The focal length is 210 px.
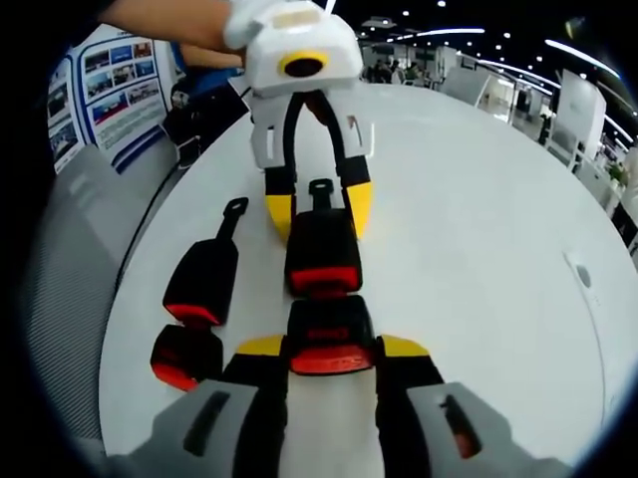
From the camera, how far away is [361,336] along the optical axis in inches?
4.08

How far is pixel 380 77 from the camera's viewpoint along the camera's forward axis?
13.411ft

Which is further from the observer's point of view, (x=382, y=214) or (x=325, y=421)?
(x=382, y=214)

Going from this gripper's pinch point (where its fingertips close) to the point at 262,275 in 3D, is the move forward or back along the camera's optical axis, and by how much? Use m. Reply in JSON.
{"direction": "forward", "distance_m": 0.042}

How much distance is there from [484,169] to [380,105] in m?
0.464

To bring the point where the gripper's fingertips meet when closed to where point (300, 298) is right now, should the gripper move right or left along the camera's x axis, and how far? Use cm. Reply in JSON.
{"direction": "left", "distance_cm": 2.4}

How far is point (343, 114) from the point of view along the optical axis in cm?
13.9

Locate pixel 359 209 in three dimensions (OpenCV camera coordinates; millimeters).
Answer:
(25, -27, 166)

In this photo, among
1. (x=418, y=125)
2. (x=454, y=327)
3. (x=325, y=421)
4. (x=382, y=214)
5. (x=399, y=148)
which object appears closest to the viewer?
(x=325, y=421)

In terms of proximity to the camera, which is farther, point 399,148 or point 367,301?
point 399,148

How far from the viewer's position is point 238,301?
0.151 meters

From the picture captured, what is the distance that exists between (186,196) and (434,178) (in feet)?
1.206

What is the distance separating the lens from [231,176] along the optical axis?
0.964 feet

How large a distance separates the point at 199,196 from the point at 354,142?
0.790 ft

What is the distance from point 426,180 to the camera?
244mm

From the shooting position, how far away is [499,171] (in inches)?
10.58

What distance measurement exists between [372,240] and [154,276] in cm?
23.5

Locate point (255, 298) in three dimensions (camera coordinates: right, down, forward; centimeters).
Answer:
(-5.6, 4.2, 15.3)

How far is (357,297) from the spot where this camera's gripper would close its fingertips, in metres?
0.032

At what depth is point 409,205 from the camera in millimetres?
213

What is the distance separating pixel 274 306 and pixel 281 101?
0.154 m

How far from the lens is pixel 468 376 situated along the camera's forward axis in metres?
0.096

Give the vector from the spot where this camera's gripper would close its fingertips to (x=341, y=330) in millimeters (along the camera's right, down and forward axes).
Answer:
(3, -15, -19)

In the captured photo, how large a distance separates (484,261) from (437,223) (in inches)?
2.48

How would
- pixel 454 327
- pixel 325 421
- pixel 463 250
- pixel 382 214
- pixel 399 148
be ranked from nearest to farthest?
pixel 325 421, pixel 454 327, pixel 463 250, pixel 382 214, pixel 399 148

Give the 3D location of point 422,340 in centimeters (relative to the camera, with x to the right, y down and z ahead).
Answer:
(6.3, 6.5, 12.1)

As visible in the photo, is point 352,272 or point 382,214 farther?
point 382,214
